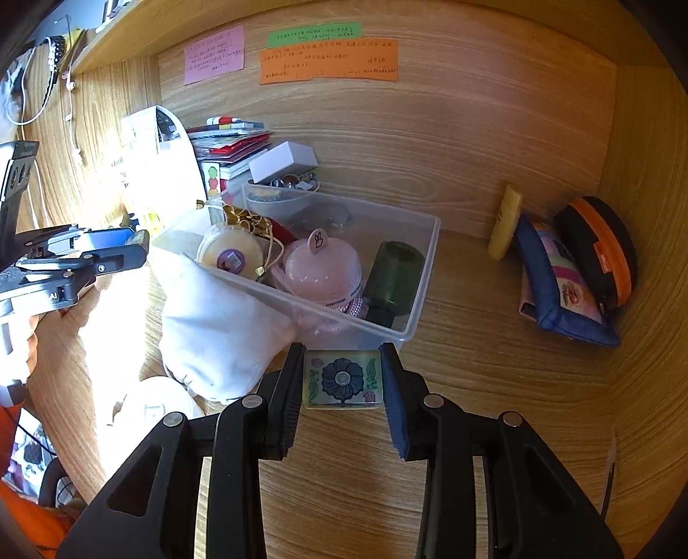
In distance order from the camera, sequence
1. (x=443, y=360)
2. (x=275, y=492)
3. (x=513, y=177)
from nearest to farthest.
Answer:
(x=275, y=492), (x=443, y=360), (x=513, y=177)

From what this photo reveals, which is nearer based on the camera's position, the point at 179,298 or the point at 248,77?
the point at 179,298

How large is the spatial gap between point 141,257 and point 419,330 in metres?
0.24

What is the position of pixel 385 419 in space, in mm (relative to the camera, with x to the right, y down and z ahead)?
(32, 97, 173)

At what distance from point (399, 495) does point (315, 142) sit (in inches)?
16.65

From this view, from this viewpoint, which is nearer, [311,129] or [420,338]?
[420,338]

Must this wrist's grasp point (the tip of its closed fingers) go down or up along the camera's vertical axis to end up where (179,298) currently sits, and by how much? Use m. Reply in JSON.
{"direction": "up", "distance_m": 0.027}

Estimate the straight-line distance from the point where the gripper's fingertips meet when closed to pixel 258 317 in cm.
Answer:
7.0

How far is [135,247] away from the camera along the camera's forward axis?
0.15m

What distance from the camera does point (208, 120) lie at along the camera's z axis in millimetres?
359

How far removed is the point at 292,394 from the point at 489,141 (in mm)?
360

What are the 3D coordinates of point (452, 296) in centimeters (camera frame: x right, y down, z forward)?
(12.1, 1.2, 26.8)

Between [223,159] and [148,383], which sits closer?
[148,383]

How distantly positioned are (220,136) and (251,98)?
9.7 centimetres

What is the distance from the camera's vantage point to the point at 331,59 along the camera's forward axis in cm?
26.3

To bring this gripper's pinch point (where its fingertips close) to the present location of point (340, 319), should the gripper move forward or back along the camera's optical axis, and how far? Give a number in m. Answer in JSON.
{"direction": "forward", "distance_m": 0.021}

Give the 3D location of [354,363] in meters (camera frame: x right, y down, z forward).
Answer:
(0.006, 0.034, 0.112)

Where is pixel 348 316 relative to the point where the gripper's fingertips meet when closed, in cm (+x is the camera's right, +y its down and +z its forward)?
(0.4, -1.9, 2.1)

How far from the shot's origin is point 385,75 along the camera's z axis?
0.26 m

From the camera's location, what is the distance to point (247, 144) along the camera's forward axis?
320 mm

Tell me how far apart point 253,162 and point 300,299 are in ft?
0.87

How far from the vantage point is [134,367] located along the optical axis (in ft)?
0.62

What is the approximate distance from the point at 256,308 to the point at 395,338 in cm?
9.3

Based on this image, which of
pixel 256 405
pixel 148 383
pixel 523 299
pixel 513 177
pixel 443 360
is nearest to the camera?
pixel 256 405

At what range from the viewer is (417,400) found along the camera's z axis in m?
0.08

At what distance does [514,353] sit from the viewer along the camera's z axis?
0.21m

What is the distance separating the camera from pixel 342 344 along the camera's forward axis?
6.80 inches
